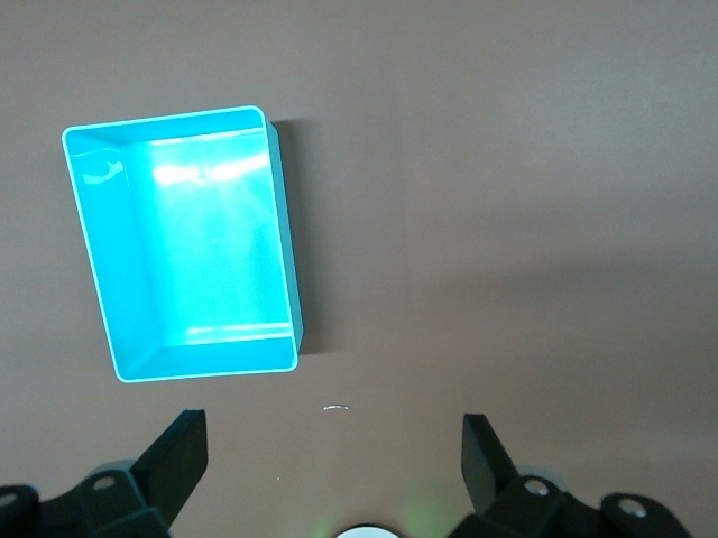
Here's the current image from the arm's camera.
> Is it the case that the spot at pixel [525, 465] is closer to the camera than the spot at pixel [671, 137]? (yes/no)
No
> Is it the case that the bin located at [208, 252] is closer to the camera than the spot at pixel [178, 490]? (yes/no)
No
> The spot at pixel [671, 137] to the bin located at [208, 252], how far?
65.4 cm
